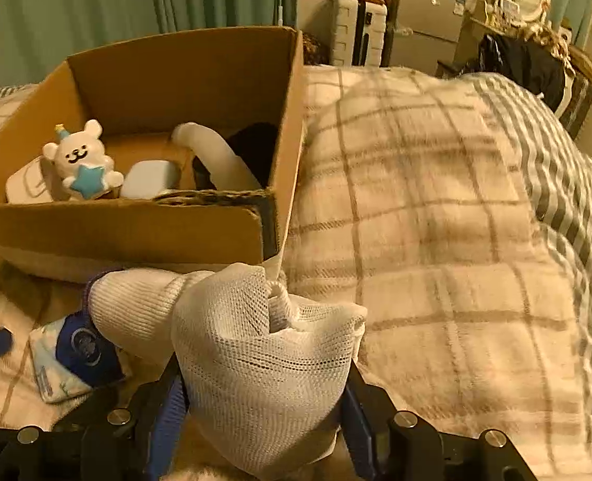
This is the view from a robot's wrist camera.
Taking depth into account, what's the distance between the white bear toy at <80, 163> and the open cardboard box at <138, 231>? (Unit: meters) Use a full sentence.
Taking depth into account, the white bear toy at <80, 163> and the open cardboard box at <138, 231> are 0.13 m apart.

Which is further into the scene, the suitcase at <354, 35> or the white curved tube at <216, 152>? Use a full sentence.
Comparing the white curved tube at <216, 152> and the suitcase at <354, 35>, the more distant object is the suitcase.

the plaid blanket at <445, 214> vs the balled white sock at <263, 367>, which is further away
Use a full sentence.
Comparing the balled white sock at <263, 367> and the plaid blanket at <445, 214>, the more distant object is the plaid blanket.

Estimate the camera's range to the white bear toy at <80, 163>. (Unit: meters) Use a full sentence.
From the lens, the white bear toy at <80, 163> is about 0.20 m away.

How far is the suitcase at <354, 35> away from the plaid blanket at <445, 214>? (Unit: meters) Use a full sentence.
The vector from the suitcase at <354, 35> to the plaid blanket at <445, 214> has a length of 1.67 m.

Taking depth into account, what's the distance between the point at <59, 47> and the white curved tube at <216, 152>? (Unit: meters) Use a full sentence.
Between the point at <59, 47> and the white curved tube at <216, 152>, the distance is 1.31 m.

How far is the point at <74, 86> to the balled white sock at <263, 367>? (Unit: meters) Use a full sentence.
The distance separating the point at <74, 86> and the balled white sock at <263, 367> is roughly 0.31 m.

